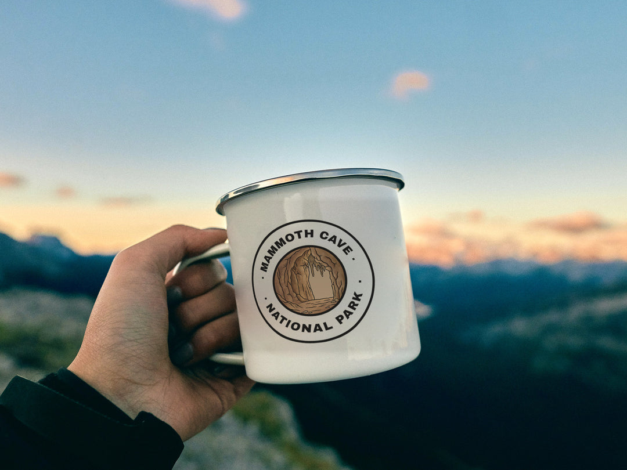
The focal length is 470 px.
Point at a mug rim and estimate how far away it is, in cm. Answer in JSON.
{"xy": [312, 177], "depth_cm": 17.7}
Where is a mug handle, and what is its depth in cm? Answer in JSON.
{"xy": [213, 255], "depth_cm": 23.6}
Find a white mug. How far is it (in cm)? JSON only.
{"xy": [319, 275], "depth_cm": 17.8}
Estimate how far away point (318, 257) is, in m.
0.18
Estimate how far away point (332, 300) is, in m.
0.18
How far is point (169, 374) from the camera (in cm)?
24.2
